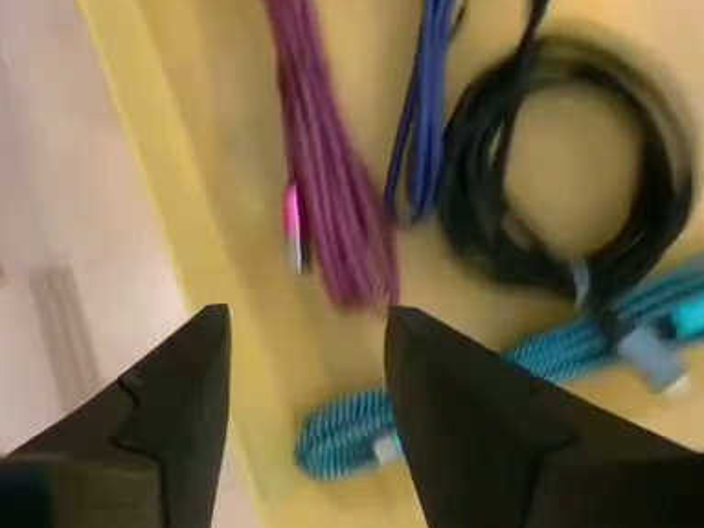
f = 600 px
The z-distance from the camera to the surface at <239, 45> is 0.224 meters.
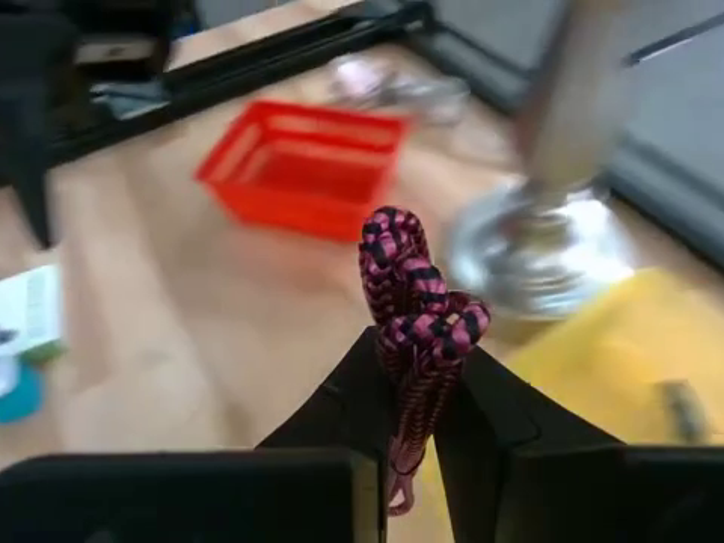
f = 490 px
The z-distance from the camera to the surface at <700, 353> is 0.315 meters.
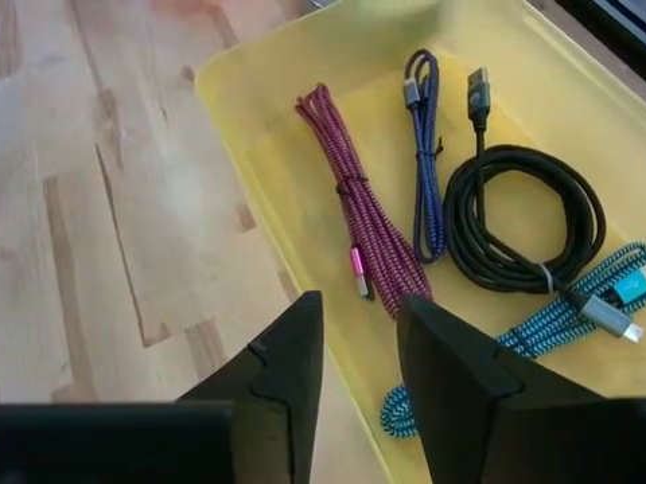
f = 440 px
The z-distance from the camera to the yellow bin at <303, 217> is 0.273 meters.
